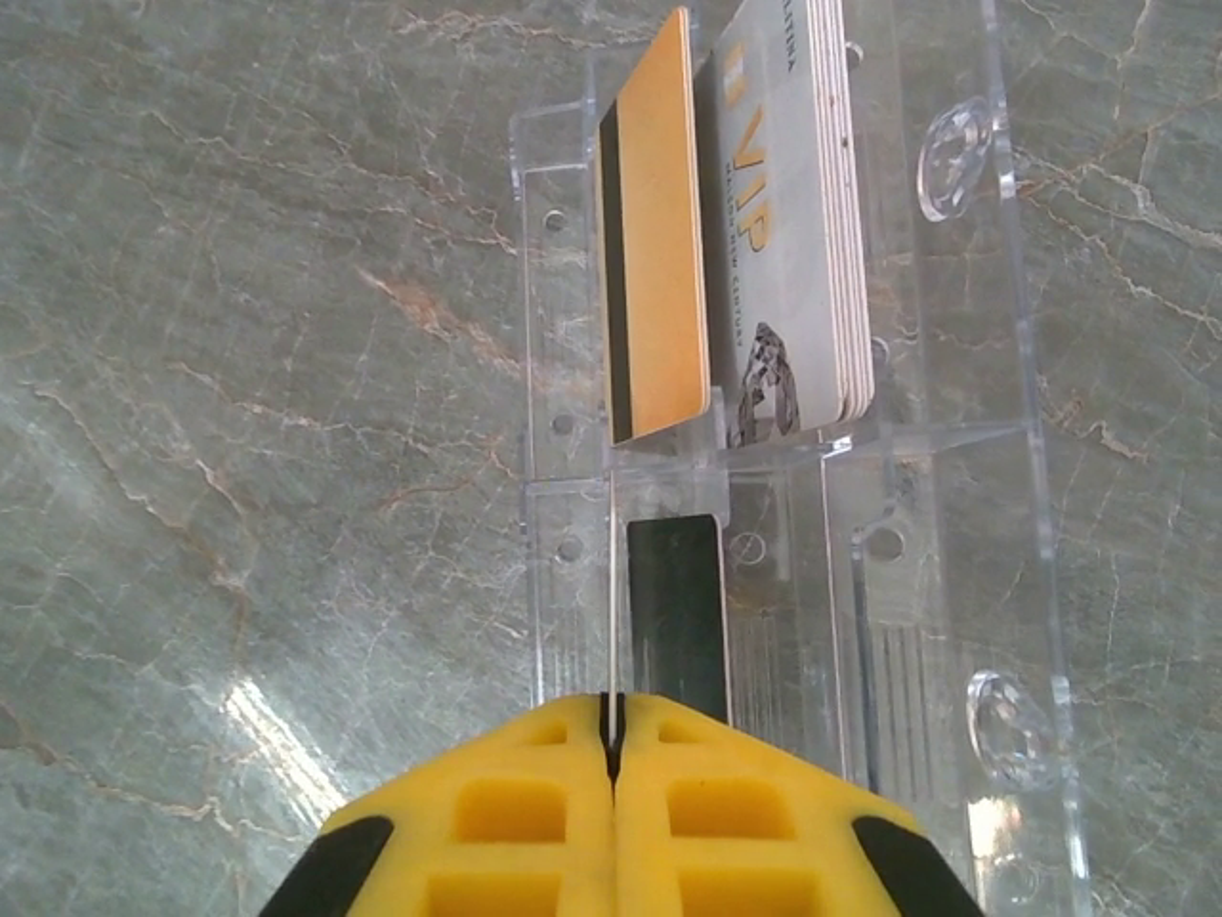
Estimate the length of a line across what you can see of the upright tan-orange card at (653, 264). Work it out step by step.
Physical size ~ 8.5 cm
Opposite edges: (643, 58), (661, 428)
Apparent size = sqrt((661 - 643)**2 + (428 - 58)**2) = 370 px
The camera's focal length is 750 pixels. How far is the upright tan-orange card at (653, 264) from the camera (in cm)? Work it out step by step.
Distance = focal length * physical size / apparent size = 750 * 8.5 / 370 = 17.2 cm
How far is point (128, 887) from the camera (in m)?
0.221
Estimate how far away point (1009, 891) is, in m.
0.192
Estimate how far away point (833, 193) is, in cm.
12.1
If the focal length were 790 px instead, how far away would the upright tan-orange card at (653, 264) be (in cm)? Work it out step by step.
Distance = focal length * physical size / apparent size = 790 * 8.5 / 370 = 18.1 cm
